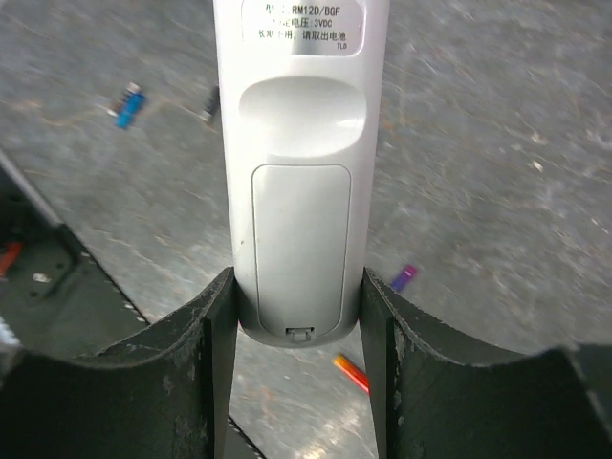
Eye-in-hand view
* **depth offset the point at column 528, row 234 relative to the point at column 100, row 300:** -6 cm
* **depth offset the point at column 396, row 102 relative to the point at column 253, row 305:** 23 cm
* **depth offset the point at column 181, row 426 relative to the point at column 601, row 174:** -24 cm
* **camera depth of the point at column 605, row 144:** 32 cm
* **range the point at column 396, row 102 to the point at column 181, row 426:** 34 cm
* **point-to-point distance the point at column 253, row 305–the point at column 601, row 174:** 34 cm
